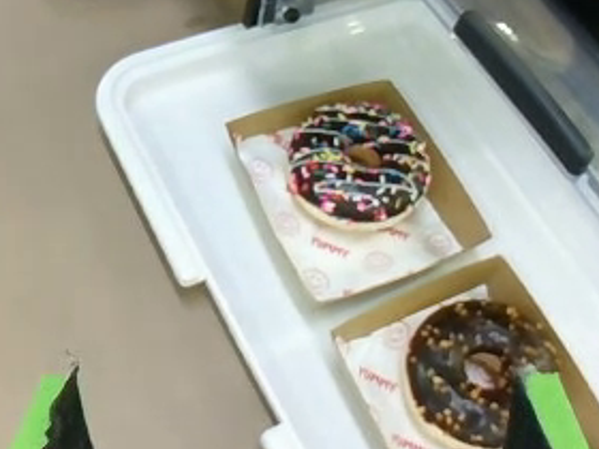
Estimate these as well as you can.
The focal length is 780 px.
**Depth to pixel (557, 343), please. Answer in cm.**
~45.6 cm

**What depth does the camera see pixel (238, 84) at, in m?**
~0.548 m

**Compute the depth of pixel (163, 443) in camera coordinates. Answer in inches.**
~16.8 in

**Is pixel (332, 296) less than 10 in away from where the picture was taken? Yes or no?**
no

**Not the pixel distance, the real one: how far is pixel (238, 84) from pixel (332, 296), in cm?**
~17.5 cm

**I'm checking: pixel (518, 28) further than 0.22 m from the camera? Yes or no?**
yes

